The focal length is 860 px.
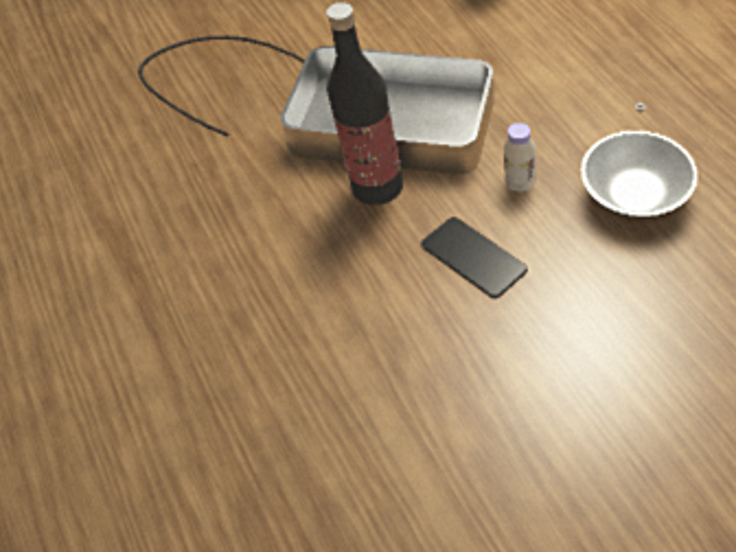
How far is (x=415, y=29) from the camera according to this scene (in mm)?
1526

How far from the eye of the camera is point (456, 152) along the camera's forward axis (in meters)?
1.268

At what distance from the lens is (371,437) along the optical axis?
1.058 m

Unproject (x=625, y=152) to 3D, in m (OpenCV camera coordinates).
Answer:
(0.385, -0.186, 1.250)

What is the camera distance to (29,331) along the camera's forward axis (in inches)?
48.78

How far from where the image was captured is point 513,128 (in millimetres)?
1206

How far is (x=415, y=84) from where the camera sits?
4.706 feet

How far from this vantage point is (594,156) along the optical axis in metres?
1.235

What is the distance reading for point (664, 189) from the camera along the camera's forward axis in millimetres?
1218

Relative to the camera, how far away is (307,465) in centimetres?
104.9
